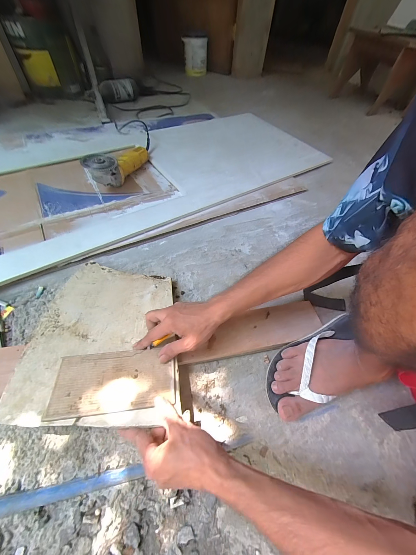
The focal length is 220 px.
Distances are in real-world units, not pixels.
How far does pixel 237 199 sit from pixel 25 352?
68.5 cm

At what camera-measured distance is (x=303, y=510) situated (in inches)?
8.15

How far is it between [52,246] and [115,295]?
228mm

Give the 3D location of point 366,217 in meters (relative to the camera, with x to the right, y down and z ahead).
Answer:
(0.202, -0.077, 0.279)

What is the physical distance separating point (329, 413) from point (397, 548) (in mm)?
254

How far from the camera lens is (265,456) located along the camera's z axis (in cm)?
37.3

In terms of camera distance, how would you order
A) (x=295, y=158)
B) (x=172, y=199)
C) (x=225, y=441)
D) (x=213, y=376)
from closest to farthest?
(x=225, y=441) → (x=213, y=376) → (x=172, y=199) → (x=295, y=158)

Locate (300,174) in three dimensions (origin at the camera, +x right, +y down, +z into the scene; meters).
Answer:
(0.376, -0.419, 0.890)

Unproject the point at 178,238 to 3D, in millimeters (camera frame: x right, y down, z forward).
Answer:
(-86, -115, 647)

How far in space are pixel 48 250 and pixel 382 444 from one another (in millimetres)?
811

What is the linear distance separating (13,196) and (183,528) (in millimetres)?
891

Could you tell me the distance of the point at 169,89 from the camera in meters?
1.341

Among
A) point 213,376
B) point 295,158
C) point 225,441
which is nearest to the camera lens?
point 225,441

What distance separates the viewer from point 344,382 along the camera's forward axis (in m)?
0.382

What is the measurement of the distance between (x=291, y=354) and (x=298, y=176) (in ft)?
2.446

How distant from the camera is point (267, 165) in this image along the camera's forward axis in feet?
2.853

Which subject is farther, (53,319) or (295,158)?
(295,158)

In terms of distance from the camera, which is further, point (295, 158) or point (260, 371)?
point (295, 158)

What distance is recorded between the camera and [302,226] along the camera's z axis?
0.723 m

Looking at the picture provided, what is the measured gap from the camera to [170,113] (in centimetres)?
113.7

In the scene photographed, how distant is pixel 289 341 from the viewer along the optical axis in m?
0.459

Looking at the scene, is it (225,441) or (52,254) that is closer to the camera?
(225,441)

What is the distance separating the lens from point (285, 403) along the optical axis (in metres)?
0.390
